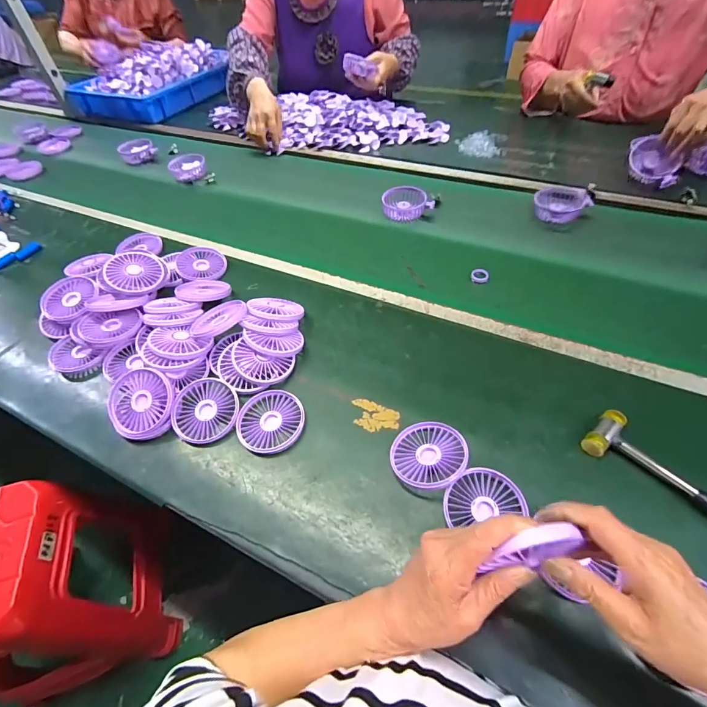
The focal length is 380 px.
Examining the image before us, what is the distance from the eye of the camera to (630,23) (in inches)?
31.95

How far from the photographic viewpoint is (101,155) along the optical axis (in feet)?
3.553

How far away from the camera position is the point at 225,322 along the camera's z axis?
555 millimetres

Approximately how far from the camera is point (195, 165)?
94.4 centimetres

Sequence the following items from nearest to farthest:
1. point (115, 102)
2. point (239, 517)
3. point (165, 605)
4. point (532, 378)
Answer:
point (239, 517)
point (532, 378)
point (165, 605)
point (115, 102)

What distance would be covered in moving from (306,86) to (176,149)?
1.531 feet

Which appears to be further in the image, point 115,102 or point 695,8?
point 115,102

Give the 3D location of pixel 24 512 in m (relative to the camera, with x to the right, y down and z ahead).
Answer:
(-0.615, 0.297, 0.695)

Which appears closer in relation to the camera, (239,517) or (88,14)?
(239,517)

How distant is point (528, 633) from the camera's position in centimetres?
33.8

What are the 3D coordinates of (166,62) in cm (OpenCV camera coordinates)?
(-57.6, -89.8, 117.9)

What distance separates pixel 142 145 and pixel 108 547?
113.4cm

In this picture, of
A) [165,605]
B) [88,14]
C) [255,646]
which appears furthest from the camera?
[88,14]

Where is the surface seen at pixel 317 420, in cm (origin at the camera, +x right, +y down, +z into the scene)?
(-4.8, 8.9, 49.9)

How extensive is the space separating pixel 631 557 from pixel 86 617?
0.924m

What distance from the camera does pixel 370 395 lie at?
1.707 ft

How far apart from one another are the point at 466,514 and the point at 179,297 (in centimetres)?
53.3

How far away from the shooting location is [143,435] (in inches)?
19.28

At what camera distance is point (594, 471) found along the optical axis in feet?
1.410

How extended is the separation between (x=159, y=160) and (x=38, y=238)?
14.79 inches

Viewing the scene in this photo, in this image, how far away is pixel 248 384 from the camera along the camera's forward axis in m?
0.521

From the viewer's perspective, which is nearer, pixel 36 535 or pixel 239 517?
pixel 239 517

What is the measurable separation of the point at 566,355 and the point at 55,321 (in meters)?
0.798
